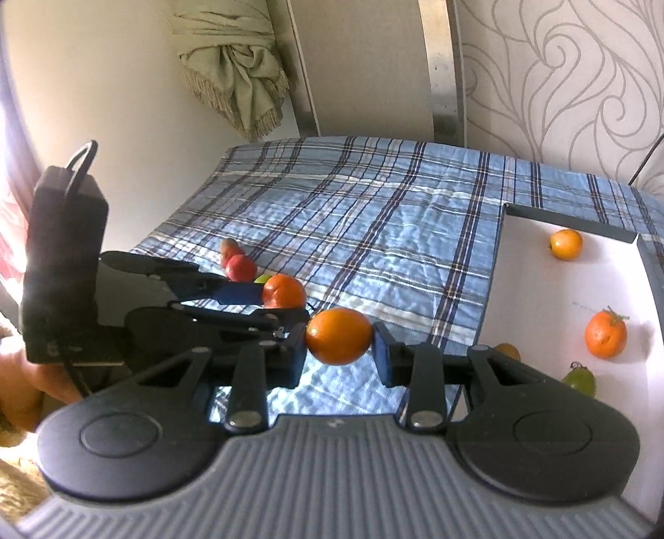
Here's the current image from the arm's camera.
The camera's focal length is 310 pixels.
Which one's nearer, the smooth orange at x=338, y=336 or point x=369, y=375?
the smooth orange at x=338, y=336

Determine whether point x=285, y=382 is located at a distance greater than 0.05 m from the camera.
yes

How far is point x=180, y=239 beyond point x=227, y=361 as seen from the camera?
0.359 m

Which has the larger distance to the camera, point x=522, y=218 or point x=153, y=224?
point x=153, y=224

depth of point x=121, y=214
0.548 m

